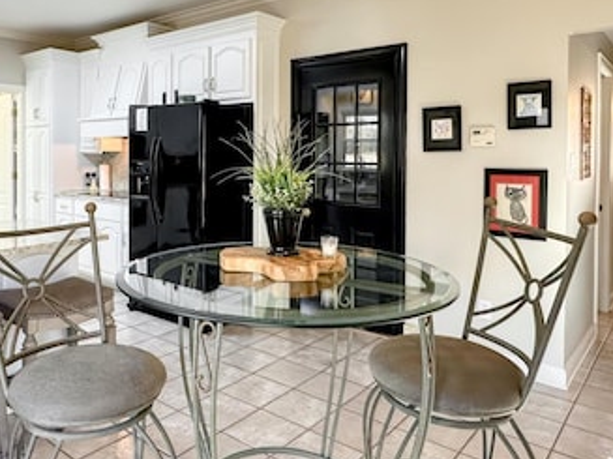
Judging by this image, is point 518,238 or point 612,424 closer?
point 612,424

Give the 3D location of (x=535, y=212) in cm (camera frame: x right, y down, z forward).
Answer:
(131, -10, 368)

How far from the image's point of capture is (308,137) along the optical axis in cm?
462

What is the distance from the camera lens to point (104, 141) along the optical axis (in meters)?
5.96

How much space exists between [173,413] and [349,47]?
285 cm

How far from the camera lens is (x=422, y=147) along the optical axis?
409cm

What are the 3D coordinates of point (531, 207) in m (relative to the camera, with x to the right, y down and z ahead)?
(1.29, -0.13, 3.70)

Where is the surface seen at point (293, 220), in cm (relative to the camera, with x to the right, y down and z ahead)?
(-6, -3, 203)

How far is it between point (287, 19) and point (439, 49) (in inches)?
51.0

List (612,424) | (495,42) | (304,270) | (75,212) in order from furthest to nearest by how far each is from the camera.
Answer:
1. (75,212)
2. (495,42)
3. (612,424)
4. (304,270)

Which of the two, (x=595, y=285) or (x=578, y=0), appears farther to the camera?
(x=595, y=285)

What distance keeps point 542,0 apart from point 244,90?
205cm

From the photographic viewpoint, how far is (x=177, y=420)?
2.81 meters

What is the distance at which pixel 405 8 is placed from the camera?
4.09m

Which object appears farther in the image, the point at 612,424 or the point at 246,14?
the point at 246,14

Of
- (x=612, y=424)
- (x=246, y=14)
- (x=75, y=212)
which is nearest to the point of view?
(x=612, y=424)

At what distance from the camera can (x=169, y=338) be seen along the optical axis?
4.15m

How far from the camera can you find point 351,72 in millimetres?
4362

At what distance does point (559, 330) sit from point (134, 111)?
3693 mm

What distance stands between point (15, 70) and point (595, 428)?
5918mm

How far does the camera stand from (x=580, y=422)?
10.4 feet

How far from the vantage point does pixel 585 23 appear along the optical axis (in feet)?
11.5

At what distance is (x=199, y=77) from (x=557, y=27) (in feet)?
8.50
